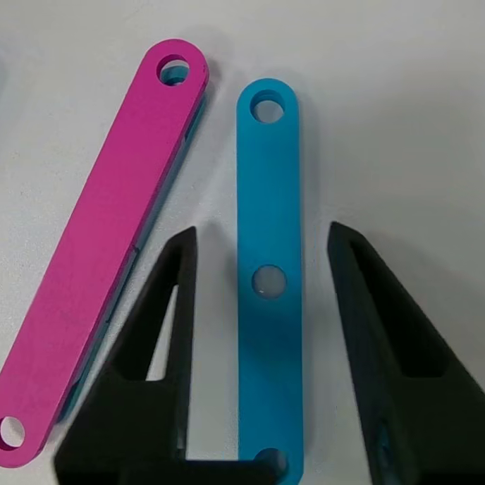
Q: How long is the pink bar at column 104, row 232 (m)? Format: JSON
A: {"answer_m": 0.130}
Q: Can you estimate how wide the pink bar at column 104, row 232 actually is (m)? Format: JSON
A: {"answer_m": 0.021}
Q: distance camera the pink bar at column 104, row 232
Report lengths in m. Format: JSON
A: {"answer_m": 0.129}
